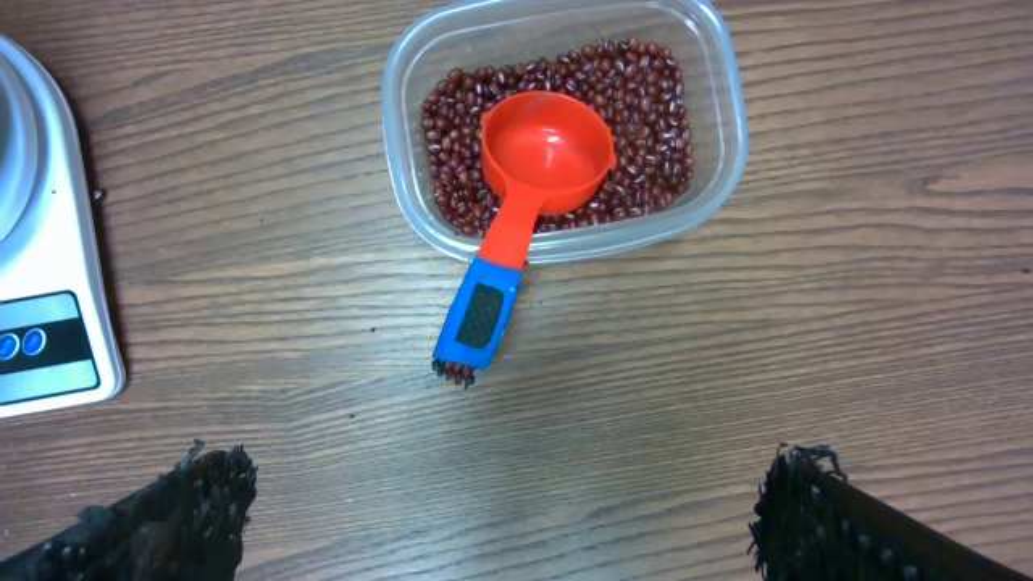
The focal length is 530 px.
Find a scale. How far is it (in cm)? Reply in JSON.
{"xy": [62, 370], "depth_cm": 28.4}
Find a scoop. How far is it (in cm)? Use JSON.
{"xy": [546, 139], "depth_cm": 27.5}
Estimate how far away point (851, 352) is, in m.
0.31
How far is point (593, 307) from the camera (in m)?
0.30
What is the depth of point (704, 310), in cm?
30.6
